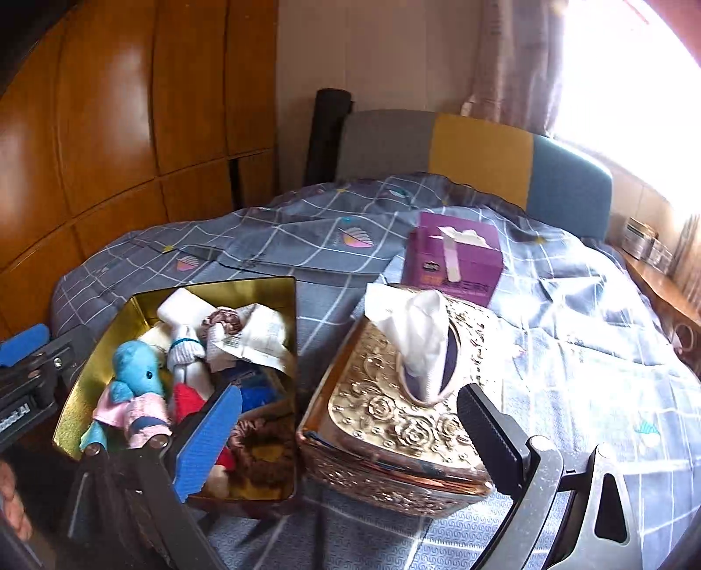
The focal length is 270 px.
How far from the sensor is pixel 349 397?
14.7 centimetres

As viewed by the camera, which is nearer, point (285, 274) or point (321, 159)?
point (285, 274)

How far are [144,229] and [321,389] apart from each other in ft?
3.36

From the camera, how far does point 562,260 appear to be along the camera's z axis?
0.51m

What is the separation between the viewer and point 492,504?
164 millimetres

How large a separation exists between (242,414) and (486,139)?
1.05 metres

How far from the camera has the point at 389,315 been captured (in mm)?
153

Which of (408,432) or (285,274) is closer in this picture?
(408,432)

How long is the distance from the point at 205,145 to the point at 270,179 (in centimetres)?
48.4

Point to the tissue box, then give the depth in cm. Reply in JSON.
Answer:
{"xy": [394, 421], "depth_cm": 13.4}

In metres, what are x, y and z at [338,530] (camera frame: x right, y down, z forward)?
(-0.008, 0.174, 0.156)

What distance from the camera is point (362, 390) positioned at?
5.92 inches

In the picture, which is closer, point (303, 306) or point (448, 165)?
point (303, 306)

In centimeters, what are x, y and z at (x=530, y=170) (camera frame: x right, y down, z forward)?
(64.5, -48.1, 70.6)

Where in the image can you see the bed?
(592, 351)

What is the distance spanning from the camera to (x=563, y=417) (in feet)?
0.75

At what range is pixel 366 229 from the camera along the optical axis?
56.3cm

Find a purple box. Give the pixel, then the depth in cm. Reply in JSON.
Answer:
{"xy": [454, 254], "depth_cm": 24.7}

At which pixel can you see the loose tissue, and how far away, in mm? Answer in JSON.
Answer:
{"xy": [416, 333], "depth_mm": 154}

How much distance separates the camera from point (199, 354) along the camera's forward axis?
0.834ft

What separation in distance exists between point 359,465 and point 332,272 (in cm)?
34.0
